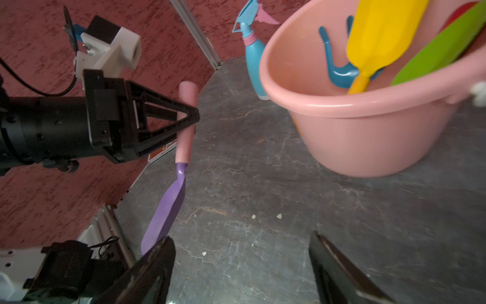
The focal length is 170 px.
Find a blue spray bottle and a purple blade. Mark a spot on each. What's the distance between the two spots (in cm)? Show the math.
Blue spray bottle: pixel (252, 13), depth ~ 35.1 cm
Purple blade: pixel (173, 198), depth ~ 19.1 cm
Gap across the image ~ 32.9 cm
Depth gap = 35.1 - 19.1 = 16.0 cm
Distance = sqrt(gap across the image**2 + depth gap**2) = sqrt(32.9**2 + 16.0**2) = 36.6 cm
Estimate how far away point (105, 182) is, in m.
0.613
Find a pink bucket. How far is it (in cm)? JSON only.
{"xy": [368, 133], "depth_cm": 15.8}
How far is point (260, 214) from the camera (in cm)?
30.8
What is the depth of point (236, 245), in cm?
29.9
